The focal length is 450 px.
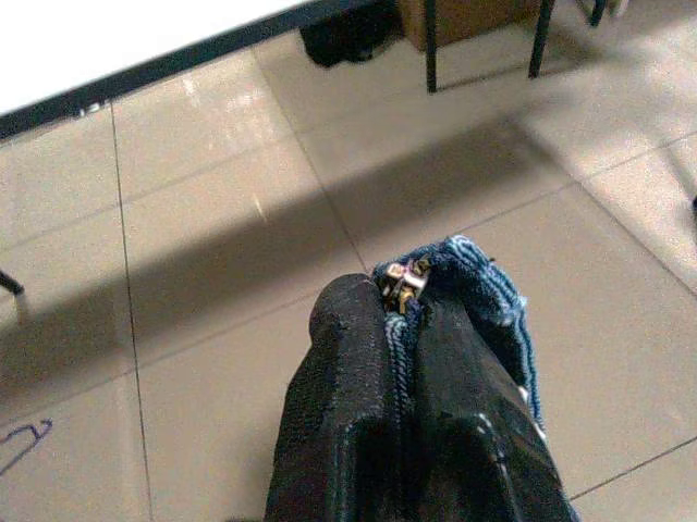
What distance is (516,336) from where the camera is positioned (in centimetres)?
8.5

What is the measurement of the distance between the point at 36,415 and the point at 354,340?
1128mm

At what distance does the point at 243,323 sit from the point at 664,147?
110.3cm

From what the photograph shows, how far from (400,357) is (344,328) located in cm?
1.0

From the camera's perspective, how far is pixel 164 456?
85.2 centimetres

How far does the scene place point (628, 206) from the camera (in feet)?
3.33

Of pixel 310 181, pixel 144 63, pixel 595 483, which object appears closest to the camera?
pixel 144 63

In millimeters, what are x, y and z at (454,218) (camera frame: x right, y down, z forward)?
(244, -98, 1047)

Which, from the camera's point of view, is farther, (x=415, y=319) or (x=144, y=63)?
(x=144, y=63)

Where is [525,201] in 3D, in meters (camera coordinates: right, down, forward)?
(0.415, -0.137, 1.052)

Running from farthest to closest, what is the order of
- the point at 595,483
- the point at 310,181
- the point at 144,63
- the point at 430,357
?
the point at 310,181 > the point at 595,483 > the point at 144,63 > the point at 430,357

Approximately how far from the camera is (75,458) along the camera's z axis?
86.8 cm

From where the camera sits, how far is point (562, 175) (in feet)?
3.55

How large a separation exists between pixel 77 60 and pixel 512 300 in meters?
0.34

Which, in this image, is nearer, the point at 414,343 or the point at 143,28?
the point at 414,343

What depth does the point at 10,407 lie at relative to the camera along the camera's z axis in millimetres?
939

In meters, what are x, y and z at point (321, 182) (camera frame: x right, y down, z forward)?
(-0.079, -0.203, 1.163)

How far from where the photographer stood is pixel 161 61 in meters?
0.29

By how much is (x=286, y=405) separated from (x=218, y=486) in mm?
879

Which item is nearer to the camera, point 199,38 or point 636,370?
point 199,38

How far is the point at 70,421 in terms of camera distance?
908mm

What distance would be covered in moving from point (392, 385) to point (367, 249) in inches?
38.03

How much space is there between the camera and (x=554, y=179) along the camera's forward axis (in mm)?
1078
